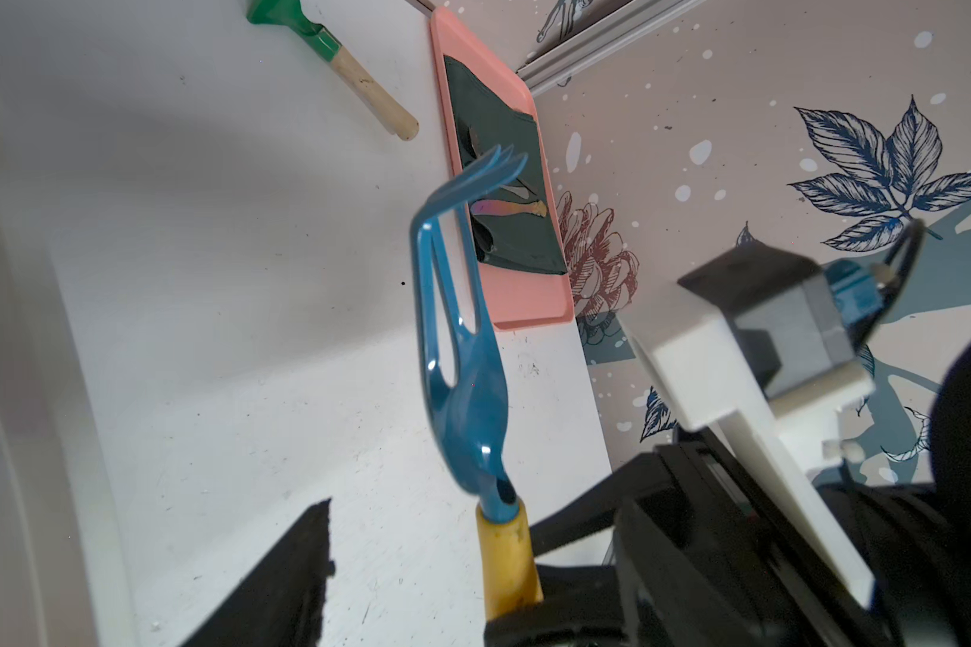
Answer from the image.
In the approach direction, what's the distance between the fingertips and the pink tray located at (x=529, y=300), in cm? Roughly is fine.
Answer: Approx. 41 cm
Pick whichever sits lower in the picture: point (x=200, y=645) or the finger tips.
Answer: Point (x=200, y=645)
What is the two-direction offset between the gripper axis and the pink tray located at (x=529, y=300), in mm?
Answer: Right 76 mm, down 165 mm
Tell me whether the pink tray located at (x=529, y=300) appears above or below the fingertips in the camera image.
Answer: Above
